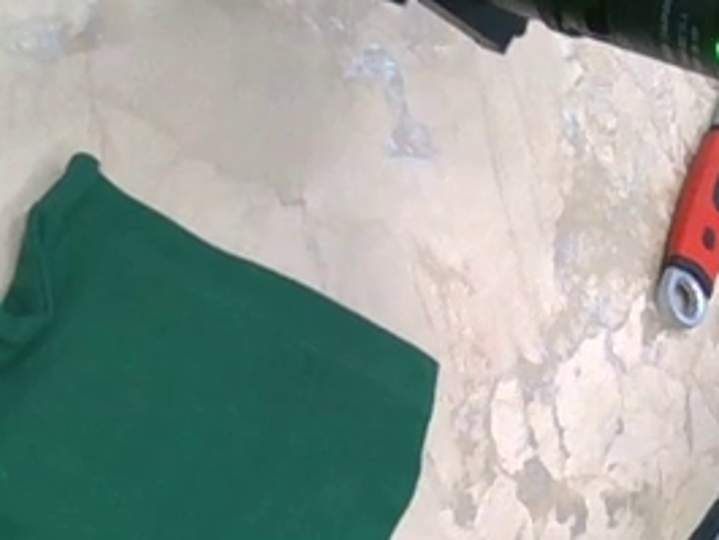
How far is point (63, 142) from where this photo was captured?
44.3cm

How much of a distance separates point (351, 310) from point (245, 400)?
0.220ft

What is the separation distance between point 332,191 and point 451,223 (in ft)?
0.218

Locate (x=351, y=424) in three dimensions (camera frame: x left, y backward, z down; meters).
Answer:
(0.003, -0.475, 0.064)

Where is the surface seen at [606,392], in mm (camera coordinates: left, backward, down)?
(-124, -580, 62)

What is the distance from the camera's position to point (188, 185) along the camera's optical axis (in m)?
0.469

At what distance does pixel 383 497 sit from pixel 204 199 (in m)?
0.140

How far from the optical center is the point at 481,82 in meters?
0.587

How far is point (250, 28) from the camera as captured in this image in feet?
1.673

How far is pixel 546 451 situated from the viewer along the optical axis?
0.544 m

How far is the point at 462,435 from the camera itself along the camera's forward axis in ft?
1.693

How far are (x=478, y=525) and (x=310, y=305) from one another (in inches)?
4.89

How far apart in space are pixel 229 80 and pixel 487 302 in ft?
0.508

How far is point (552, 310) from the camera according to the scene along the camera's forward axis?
0.573 meters

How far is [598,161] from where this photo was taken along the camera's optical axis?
62.5 centimetres

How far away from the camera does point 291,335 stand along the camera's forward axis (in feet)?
1.546

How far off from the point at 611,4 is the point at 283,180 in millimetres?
180

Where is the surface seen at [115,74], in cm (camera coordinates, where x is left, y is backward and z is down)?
(9.3, -46.4, -7.3)
